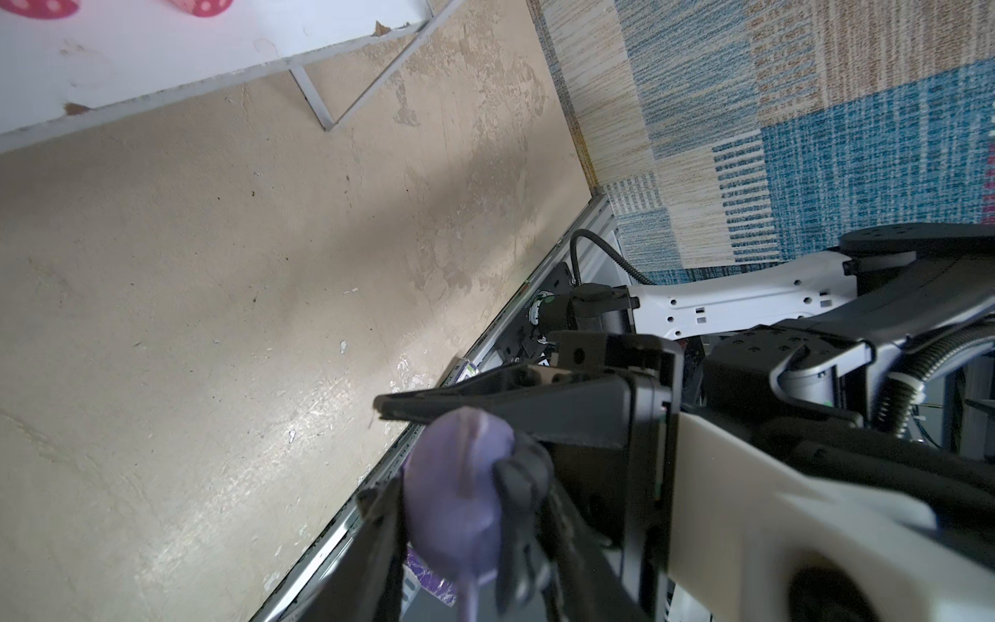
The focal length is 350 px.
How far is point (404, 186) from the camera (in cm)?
37.8
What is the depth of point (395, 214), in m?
0.37
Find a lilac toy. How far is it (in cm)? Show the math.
Pixel: (451, 495)
Edges: (404, 506), (501, 519)
Size in pixels = sqrt((501 - 404)^2 + (519 - 506)^2) = 98 px
Physical size: about 2.3 cm
Distance = focal length * physical size / size in pixels = 350 * 2.3 / 98 = 8.2 cm
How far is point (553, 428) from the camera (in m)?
0.11
